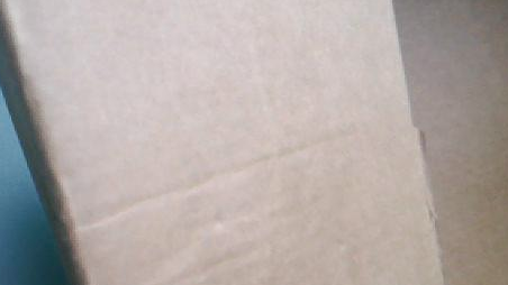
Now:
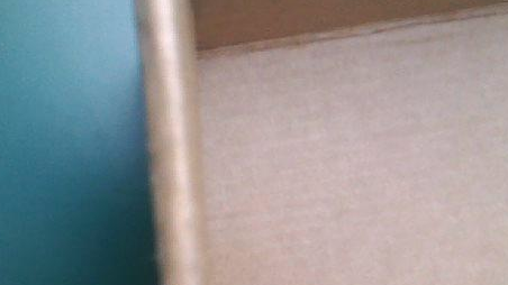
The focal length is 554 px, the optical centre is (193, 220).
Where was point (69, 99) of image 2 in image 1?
[1, 168]
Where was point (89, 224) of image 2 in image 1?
[17, 233]
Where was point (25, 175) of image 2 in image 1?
out of view
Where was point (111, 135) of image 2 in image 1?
[26, 185]
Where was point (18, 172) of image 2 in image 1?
out of view
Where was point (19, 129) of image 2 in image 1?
out of view
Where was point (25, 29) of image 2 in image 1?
out of view
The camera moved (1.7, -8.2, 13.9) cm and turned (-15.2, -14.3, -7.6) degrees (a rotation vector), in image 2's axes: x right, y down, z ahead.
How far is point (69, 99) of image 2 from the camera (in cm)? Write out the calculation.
In image 1: (1, 168)
Lens distortion: small
Without the rotation = (1, 168) rotated by (15.2, 14.3, 7.6) degrees = (158, 2)
Disparity in y = 2 - 99 = -97 px
Pixels from centre = 2 - 220 = -218 px
Depth = (focal length · move down - pixels from centre · move ahead) / disparity = (554 · (-8.2) - (-218) · 13.9) / (-97) = (-4542.8 - (-3030.2)) / (-97) = -1512.6 / (-97) = 15.6 cm
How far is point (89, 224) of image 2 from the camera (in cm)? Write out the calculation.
In image 1: (17, 233)
Lens distortion: small
Without the rotation = (17, 233) rotated by (15.2, 14.3, 7.6) degrees = (167, 72)
Disparity in y = 72 - 224 = -152 px
Pixels from centre = 72 - 220 = -148 px
Depth = (focal length · move down - pixels from centre · move ahead) / disparity = (554 · (-8.2) - (-148) · 13.9) / (-152) = (-4542.8 - (-2057.2)) / (-152) = -2485.6 / (-152) = 16.4 cm
